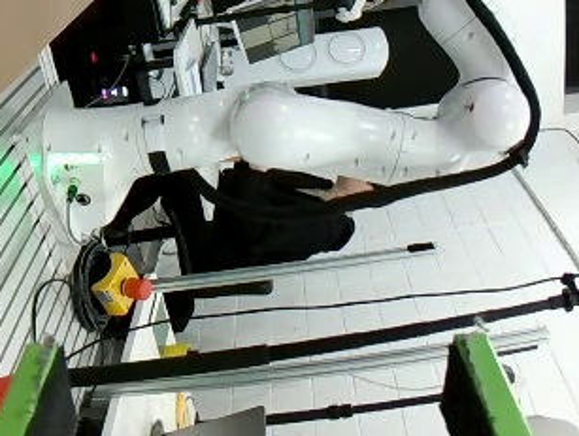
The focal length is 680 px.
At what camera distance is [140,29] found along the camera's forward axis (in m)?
1.89

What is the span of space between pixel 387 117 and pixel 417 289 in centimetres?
306.3

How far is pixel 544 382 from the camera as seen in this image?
309.4 centimetres

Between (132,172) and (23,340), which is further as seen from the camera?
(132,172)

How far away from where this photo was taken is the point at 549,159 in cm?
477.0

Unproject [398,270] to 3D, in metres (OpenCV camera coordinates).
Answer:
(0.660, 0.323, 4.086)

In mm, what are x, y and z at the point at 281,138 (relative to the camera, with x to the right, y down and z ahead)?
(-10, -108, 933)

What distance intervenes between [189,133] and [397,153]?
29.9 centimetres

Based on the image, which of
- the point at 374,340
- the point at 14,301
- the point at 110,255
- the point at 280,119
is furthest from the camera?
the point at 110,255

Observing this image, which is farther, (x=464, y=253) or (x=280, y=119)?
(x=464, y=253)

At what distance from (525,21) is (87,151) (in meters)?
4.51

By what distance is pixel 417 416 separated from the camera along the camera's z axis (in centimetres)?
317.9

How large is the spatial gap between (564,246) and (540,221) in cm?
33.7

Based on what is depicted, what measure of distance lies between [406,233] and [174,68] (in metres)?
2.67

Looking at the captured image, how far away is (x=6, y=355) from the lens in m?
0.77

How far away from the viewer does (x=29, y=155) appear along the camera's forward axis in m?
0.90

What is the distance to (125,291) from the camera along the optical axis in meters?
1.07

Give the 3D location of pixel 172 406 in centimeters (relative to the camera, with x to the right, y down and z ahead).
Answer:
(-22.4, 37.0, 128.6)

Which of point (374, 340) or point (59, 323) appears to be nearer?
point (374, 340)

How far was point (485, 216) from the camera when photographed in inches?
172.45

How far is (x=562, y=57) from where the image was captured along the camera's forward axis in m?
4.91

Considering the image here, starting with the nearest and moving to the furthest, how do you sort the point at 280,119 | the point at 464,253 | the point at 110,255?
the point at 280,119, the point at 110,255, the point at 464,253

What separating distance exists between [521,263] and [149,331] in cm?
312.3
